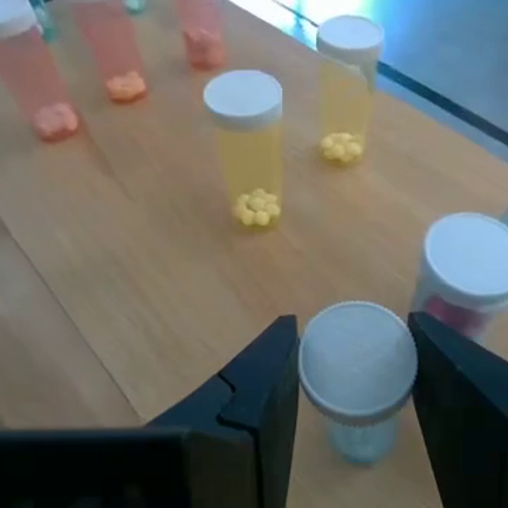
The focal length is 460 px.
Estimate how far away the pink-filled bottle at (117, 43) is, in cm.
23.5
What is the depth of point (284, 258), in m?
0.190
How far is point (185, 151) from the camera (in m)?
0.227
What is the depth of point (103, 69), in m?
0.239
